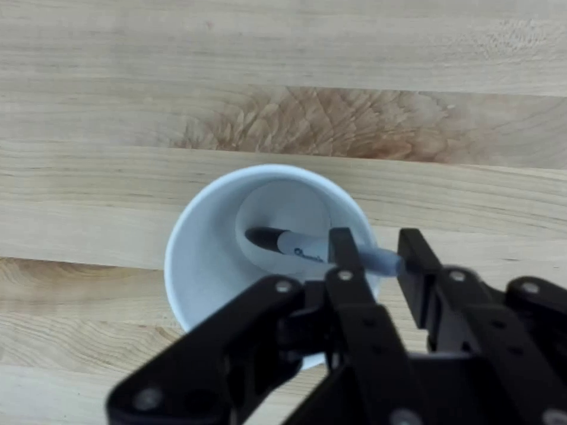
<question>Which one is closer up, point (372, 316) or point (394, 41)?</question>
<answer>Point (372, 316) is nearer the lens.</answer>
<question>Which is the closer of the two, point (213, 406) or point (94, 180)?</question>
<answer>Point (213, 406) is the nearer one.</answer>
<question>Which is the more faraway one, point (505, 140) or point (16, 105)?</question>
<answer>Probably point (16, 105).</answer>
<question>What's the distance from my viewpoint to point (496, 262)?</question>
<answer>About 27.3 cm.</answer>
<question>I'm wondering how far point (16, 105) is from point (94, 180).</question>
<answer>I get 7.2 cm.</answer>
